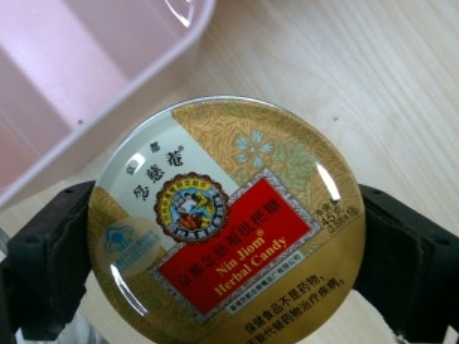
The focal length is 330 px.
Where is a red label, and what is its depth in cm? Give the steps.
Pixel: (211, 266)
Edges: (183, 295), (287, 204)
Size in the image = sqrt((287 - 183)^2 + (295 - 204)^2) = 138 px
Real size ≈ 3.2 cm
Depth = focal length * real size / size in the image = 330 * 3.2 / 138 = 7.7 cm
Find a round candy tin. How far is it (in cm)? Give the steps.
Pixel: (226, 208)
Edges: (88, 227), (364, 227)
Size in the image = 364 - 88 = 276 px
Real size ≈ 6.3 cm
Depth = focal length * real size / size in the image = 330 * 6.3 / 276 = 7.5 cm
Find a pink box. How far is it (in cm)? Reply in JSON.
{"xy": [12, 80], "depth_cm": 23.7}
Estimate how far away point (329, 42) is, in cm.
23.3
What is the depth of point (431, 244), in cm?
6.2
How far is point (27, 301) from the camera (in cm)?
6.7
